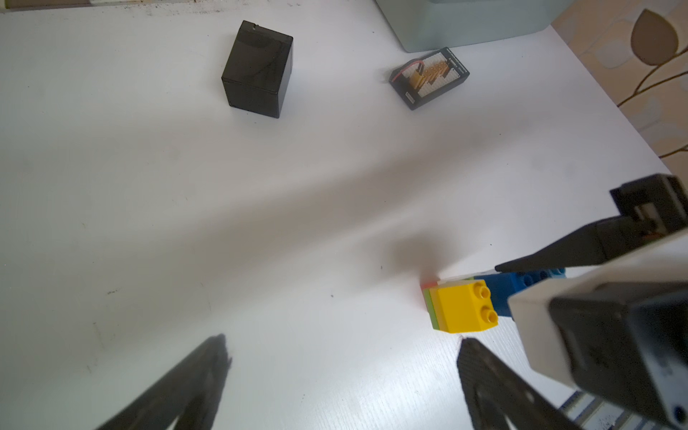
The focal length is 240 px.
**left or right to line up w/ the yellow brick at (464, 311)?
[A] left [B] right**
B

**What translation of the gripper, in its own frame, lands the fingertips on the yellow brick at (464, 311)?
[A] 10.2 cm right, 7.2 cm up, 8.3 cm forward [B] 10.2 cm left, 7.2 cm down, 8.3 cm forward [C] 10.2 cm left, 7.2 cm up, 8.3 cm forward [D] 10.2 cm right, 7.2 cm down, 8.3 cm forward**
D

